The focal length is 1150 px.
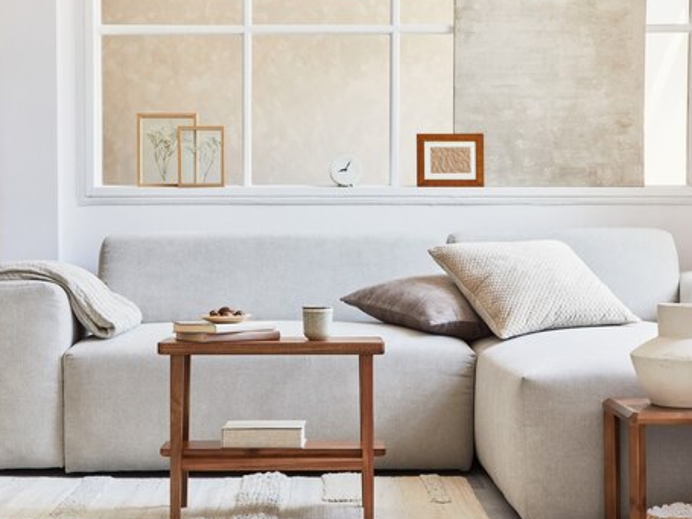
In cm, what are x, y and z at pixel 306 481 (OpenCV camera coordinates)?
(-11, 62, 323)

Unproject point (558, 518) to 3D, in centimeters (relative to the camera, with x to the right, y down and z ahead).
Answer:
(50, 60, 270)

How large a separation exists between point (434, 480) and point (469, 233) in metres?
1.14

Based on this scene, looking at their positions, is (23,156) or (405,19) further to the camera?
(405,19)

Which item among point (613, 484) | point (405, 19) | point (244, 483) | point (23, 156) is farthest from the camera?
point (405, 19)

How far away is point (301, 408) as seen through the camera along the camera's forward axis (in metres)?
3.39

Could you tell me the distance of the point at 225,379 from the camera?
340 cm

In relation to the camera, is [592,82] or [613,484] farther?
[592,82]

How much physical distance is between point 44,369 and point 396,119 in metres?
1.80

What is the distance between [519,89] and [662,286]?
3.20 feet

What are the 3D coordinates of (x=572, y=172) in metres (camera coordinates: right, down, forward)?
(0.88, -0.34, 4.50)

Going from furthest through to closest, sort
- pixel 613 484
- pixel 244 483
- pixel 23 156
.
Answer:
pixel 23 156, pixel 244 483, pixel 613 484

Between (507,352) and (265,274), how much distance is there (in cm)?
118

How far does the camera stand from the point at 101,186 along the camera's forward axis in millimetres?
4416

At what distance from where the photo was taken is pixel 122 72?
23.0 feet

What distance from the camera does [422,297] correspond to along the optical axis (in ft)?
11.9

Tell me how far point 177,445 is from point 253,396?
606mm

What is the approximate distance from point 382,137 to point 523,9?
2656mm

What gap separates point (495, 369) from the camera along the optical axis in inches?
120

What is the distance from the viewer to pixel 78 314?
11.4 feet

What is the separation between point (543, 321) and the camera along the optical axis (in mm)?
3458

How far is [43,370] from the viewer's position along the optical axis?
3.36 m
